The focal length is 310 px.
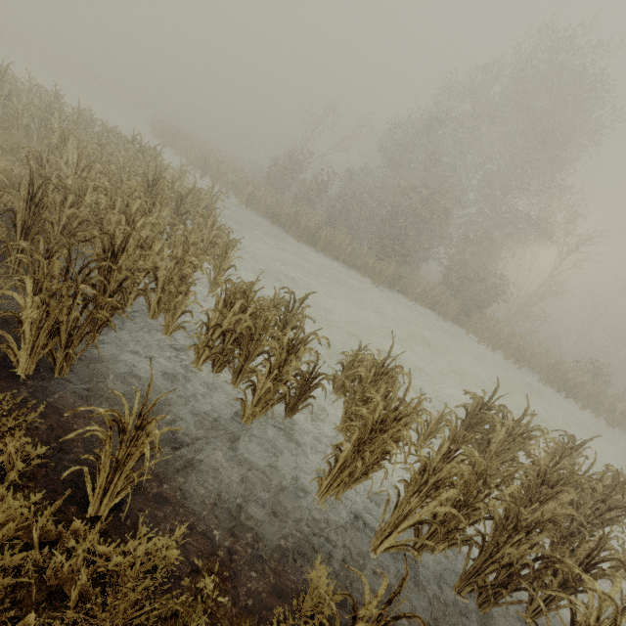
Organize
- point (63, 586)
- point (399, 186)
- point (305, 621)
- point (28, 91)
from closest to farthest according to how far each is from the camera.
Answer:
point (63, 586) < point (305, 621) < point (28, 91) < point (399, 186)

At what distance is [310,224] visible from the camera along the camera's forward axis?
63.5 feet

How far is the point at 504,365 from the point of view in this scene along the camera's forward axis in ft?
59.6

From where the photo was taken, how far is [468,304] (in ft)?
73.9

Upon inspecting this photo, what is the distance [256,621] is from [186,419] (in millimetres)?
2350

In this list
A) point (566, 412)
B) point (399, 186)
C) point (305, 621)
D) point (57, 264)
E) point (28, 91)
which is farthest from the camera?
point (399, 186)

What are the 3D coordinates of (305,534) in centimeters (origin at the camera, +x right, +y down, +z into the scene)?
(-9, 260, 368)

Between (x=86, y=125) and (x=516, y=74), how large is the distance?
24097mm

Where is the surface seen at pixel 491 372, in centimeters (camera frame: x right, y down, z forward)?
(882, 292, 1546)

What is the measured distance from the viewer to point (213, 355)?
5.05 metres

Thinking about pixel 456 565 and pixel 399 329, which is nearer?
pixel 456 565

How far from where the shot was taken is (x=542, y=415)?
13.2 meters

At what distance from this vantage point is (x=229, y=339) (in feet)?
16.5

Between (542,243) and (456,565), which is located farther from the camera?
(542,243)

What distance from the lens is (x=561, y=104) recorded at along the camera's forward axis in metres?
18.7

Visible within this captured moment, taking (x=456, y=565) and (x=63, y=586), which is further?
(x=456, y=565)

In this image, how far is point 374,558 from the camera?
12.6ft

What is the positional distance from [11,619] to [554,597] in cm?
561

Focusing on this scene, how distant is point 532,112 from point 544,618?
25128 mm

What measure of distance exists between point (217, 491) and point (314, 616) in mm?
1526

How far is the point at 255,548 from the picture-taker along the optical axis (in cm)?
326

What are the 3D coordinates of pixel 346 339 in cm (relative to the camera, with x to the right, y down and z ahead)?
(106, 85, 988)
